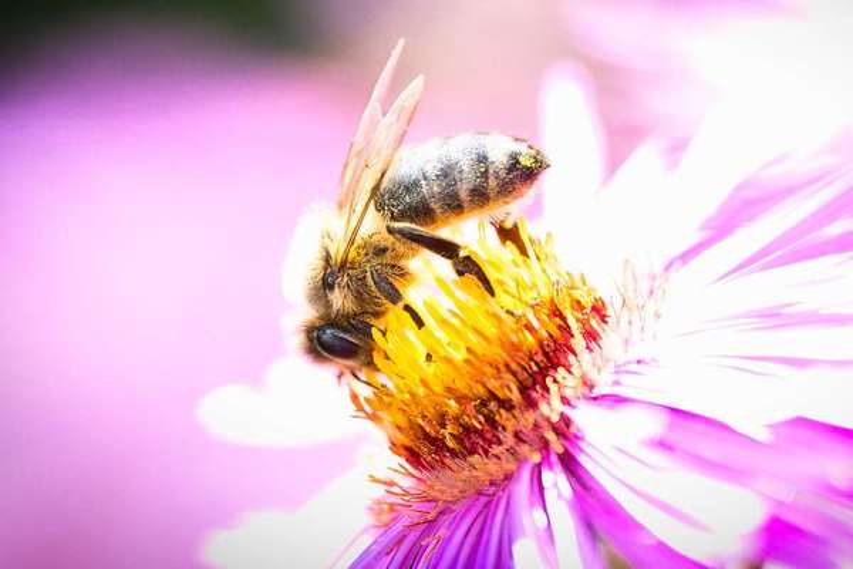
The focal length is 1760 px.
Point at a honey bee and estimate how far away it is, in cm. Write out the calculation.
Position in the image: (403, 216)
Endpoints: (309, 353), (462, 134)
Size in the image = √((462 - 309)² + (353 - 134)²) = 267 px
Physical size ≈ 1.1 cm
Depth = focal length × physical size / size in the image = 1760 × 1.1 / 267 = 7.3 cm
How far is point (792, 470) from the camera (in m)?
0.065
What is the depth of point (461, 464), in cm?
7.4
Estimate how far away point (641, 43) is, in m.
0.088
